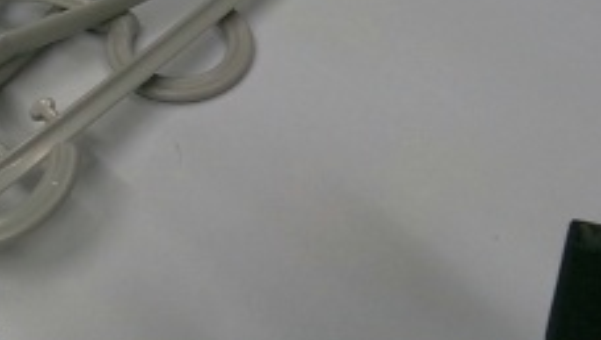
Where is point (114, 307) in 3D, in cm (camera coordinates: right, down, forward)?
(-6.2, 4.6, 18.4)

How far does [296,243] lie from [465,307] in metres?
0.06

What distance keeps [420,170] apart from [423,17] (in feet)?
0.29

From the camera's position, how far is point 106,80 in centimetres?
23.3

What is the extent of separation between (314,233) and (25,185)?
11.0 cm

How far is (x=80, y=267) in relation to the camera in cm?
19.1

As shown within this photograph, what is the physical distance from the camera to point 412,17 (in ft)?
0.92

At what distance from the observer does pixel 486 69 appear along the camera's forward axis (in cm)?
26.5

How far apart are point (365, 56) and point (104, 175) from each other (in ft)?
0.41

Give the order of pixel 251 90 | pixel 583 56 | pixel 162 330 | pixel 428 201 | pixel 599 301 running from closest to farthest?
pixel 599 301, pixel 162 330, pixel 428 201, pixel 251 90, pixel 583 56

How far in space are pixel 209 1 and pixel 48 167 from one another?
4.56 inches

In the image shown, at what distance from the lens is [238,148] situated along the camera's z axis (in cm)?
22.7

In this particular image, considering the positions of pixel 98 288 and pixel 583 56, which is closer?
pixel 98 288

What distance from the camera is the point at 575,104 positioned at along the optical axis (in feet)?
0.84

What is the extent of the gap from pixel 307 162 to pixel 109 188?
3.03 inches

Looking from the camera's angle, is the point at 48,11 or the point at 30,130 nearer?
the point at 30,130

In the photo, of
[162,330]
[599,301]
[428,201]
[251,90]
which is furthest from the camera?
[251,90]

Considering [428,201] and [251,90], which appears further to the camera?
[251,90]

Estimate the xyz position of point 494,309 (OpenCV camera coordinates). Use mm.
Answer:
(63, 46, 199)

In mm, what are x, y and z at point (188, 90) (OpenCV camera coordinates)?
(-48, -33, 239)

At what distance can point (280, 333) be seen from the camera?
186 mm

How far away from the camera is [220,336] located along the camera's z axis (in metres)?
0.18

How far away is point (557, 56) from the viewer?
0.27 meters
